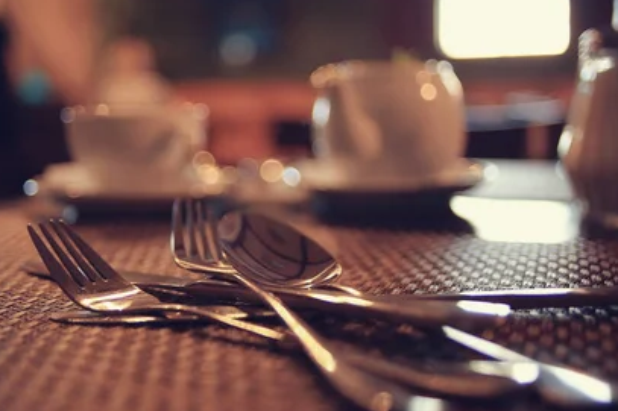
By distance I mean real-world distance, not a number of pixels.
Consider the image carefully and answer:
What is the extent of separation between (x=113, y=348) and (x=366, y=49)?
6144 millimetres

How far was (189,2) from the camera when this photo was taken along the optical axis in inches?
267

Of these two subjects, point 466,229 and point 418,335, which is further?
point 466,229

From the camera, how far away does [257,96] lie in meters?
6.39

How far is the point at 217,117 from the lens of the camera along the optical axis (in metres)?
6.15

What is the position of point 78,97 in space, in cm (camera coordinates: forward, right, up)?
(692, -212, 99)

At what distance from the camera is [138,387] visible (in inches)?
10.8

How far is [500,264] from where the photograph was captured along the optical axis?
0.50m

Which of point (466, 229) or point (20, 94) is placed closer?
point (466, 229)

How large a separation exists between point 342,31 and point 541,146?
4.97m

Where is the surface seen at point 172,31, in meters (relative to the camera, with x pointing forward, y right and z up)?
(6.89, -1.25, 1.59)

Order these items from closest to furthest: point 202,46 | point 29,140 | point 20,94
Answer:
point 29,140 → point 20,94 → point 202,46

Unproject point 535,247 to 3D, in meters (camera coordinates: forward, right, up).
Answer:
(0.55, 0.16, -0.03)

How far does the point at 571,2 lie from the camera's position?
19.0 ft

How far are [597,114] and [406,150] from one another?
182mm

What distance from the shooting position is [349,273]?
0.48 m

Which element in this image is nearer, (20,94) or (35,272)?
(35,272)

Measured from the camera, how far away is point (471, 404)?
0.25 m

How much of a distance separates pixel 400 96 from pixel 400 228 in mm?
153

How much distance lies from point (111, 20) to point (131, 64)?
688 millimetres

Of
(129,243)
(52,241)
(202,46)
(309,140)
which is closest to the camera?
(52,241)

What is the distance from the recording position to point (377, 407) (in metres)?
0.23

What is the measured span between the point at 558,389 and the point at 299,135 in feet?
5.28
